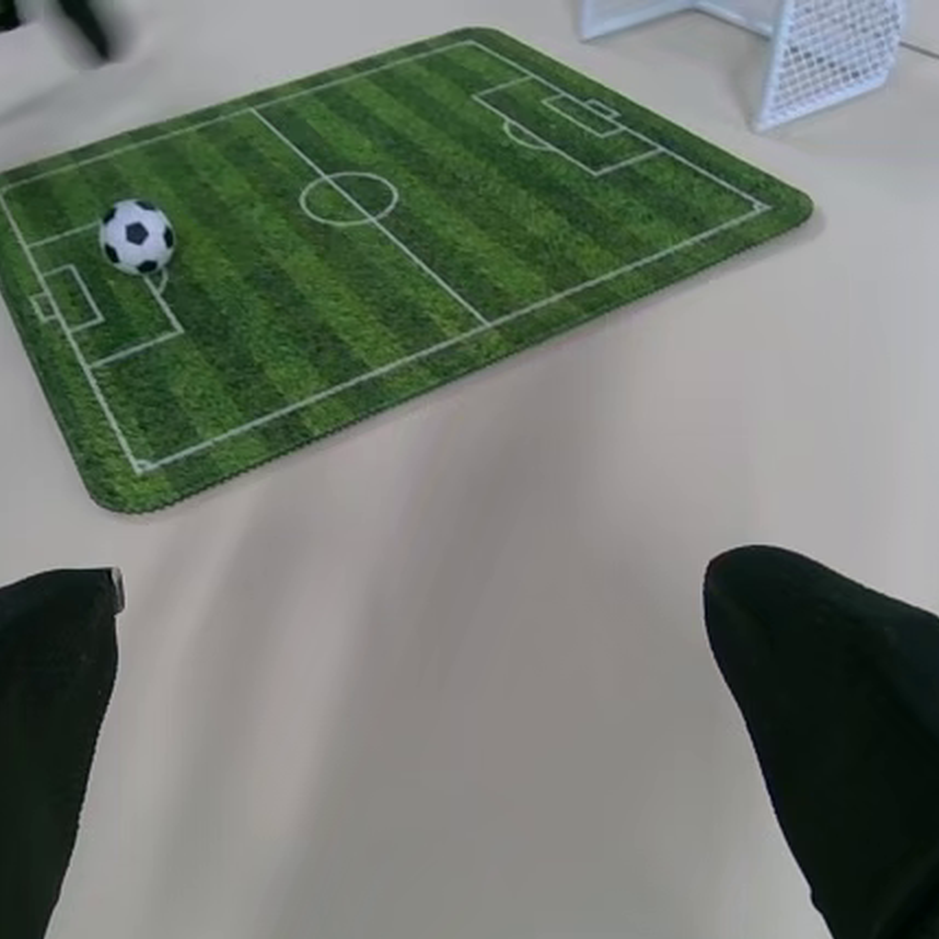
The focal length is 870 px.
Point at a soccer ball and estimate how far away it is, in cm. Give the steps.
Pixel: (134, 235)
Edges: (109, 210), (163, 264)
Span in the image = √((163 − 109)² + (264 − 210)²) = 76 px
True span ≈ 2.3 cm
Distance = focal length × true span / span in the image = 870 × 2.3 / 76 = 26.3 cm
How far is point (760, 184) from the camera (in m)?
0.27
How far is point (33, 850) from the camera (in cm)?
7.7
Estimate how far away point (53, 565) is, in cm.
20.1
